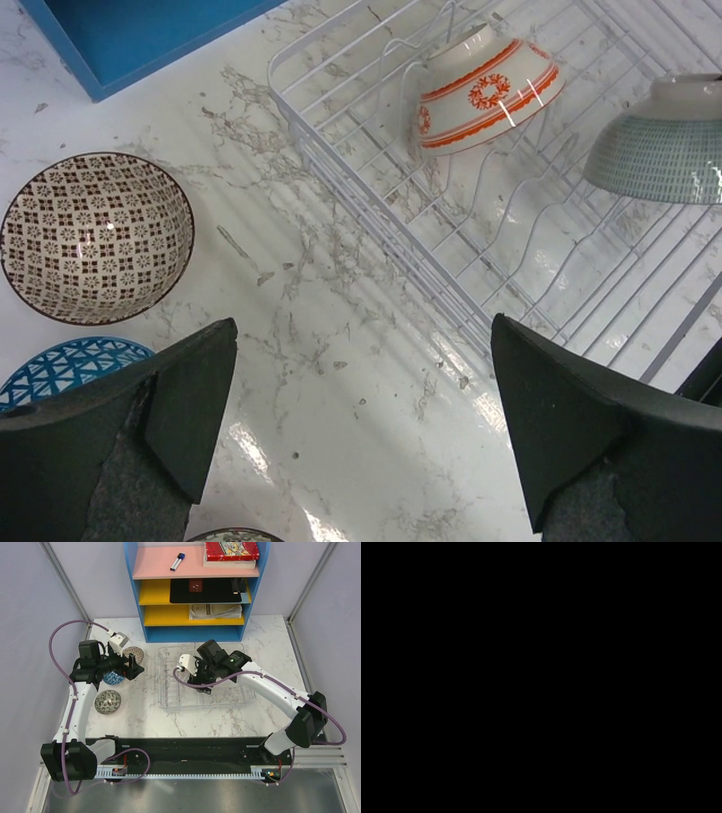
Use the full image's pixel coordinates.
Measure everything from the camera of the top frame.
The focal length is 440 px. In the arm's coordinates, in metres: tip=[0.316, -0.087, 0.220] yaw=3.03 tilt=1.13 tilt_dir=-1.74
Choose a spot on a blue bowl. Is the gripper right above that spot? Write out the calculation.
Blue bowl: pixel (62, 366)
Spot straight below the gripper: (330, 360)
Error right in the picture ~ -0.172 m
Error up in the picture ~ -0.008 m
Picture right, in the arm's axes = (cos(yaw), sin(yaw)) = (cos(3.03), sin(3.03)) = (-0.994, 0.111)
Picture up, in the arm's axes = (-sin(yaw), cos(yaw)) = (-0.111, -0.994)
Move = error right * picture right + error up * picture up = -0.172 * (-0.994, 0.111) + (-0.008) * (-0.111, -0.994) = (0.172, -0.011) m
New position = tip + move = (0.316, -0.087) + (0.172, -0.011) = (0.488, -0.098) m
Length of the move = sqrt(0.172**2 + (-0.011)**2) = 0.172 m
Lined up (within 0.02 m)? 0.172 >= 0.02, so no
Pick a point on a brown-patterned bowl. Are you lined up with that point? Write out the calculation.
Brown-patterned bowl: pixel (96, 238)
Spot straight below the gripper: (330, 360)
Error right in the picture ~ -0.178 m
Error up in the picture ~ 0.088 m
Picture right, in the arm's axes = (cos(yaw), sin(yaw)) = (cos(3.03), sin(3.03)) = (-0.994, 0.111)
Picture up, in the arm's axes = (-sin(yaw), cos(yaw)) = (-0.111, -0.994)
Move = error right * picture right + error up * picture up = -0.178 * (-0.994, 0.111) + 0.088 * (-0.111, -0.994) = (0.167, -0.107) m
New position = tip + move = (0.316, -0.087) + (0.167, -0.107) = (0.483, -0.194) m
Length of the move = sqrt(0.167**2 + (-0.107)**2) = 0.198 m
Lined up (within 0.02 m)? 0.198 >= 0.02, so no
